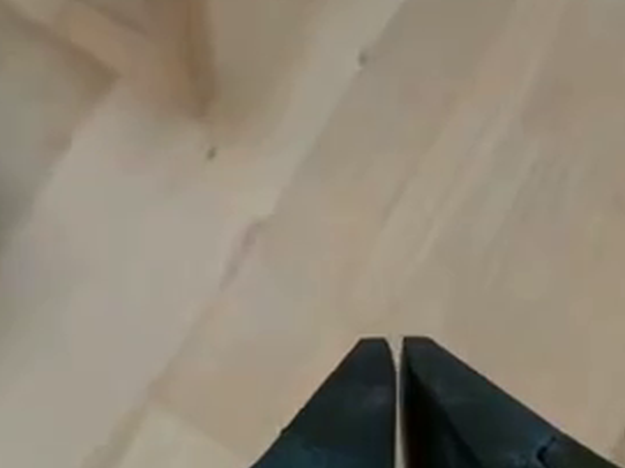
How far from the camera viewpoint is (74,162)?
0.340 metres

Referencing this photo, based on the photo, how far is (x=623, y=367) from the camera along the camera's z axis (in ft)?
1.105

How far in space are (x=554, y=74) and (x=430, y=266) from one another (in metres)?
0.114

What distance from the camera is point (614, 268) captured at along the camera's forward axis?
0.345 metres

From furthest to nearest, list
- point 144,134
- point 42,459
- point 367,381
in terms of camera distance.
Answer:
point 144,134 > point 42,459 > point 367,381

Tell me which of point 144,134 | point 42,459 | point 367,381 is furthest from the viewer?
point 144,134

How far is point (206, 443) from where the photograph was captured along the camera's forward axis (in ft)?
1.056

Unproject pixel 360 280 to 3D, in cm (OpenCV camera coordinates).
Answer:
(2.2, 2.1, 33.8)

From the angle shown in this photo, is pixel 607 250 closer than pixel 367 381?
No

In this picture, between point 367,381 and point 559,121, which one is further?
point 559,121

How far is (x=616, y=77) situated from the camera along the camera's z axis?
1.187 ft

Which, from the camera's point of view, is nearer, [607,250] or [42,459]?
[42,459]

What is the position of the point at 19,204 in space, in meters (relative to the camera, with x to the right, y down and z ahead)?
(-0.130, -0.013, 0.335)

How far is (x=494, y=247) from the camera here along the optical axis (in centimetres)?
34.4

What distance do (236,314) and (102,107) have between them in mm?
113

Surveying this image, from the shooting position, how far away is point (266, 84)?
13.84 inches

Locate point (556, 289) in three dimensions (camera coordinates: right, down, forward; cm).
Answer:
(11.3, 2.6, 34.2)

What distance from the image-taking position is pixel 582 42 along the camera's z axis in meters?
0.364

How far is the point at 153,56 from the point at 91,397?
15.5 cm

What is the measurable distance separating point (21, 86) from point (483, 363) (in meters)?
0.244

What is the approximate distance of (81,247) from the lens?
33.4cm

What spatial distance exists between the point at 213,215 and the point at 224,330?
5.2 cm

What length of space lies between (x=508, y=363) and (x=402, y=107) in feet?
0.421
